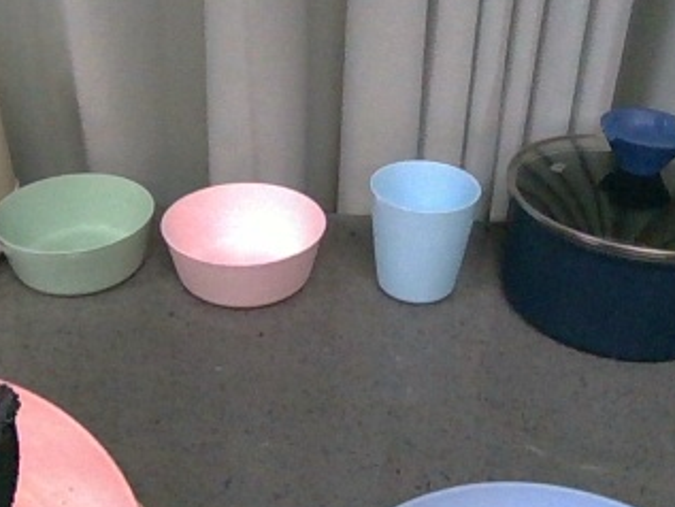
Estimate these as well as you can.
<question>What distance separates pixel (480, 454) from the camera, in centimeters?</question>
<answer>It's about 48.4 cm away.</answer>
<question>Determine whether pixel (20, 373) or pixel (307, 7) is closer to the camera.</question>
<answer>The closer one is pixel (20, 373).</answer>
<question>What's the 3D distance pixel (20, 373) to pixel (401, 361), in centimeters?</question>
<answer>approx 24.3 cm</answer>
